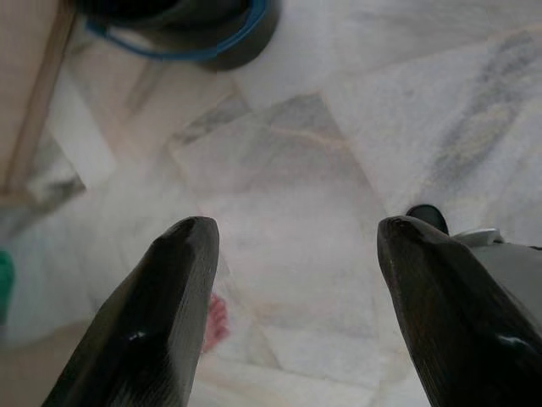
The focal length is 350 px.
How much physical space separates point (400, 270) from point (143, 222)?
30.30 inches

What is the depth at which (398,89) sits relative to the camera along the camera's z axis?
602 mm

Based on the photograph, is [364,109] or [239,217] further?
[239,217]

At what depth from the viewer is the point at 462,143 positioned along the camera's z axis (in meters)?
0.58

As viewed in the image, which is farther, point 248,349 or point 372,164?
point 248,349

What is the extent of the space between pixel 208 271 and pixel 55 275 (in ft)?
3.13

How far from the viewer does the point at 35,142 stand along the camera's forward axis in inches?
32.93

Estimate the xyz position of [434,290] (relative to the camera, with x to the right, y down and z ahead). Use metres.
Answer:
(0.031, 0.017, 0.067)

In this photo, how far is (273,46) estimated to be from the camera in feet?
2.13

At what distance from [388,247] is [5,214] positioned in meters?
1.07

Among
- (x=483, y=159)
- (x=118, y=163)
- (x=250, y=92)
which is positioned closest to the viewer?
(x=483, y=159)

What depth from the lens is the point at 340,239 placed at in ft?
2.12

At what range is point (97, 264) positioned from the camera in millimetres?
832

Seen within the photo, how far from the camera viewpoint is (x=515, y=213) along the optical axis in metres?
0.57

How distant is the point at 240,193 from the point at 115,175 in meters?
0.33

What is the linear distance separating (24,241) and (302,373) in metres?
0.76

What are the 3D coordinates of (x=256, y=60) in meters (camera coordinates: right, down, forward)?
(-0.036, -0.278, 0.660)

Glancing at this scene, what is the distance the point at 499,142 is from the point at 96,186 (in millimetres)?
839

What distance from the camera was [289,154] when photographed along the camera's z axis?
661 mm

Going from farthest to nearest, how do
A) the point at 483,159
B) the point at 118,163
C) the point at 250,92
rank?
1. the point at 118,163
2. the point at 250,92
3. the point at 483,159

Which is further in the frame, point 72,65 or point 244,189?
point 72,65

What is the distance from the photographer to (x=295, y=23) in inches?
25.00

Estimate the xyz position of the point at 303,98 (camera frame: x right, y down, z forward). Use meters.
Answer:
(0.054, -0.199, 0.644)
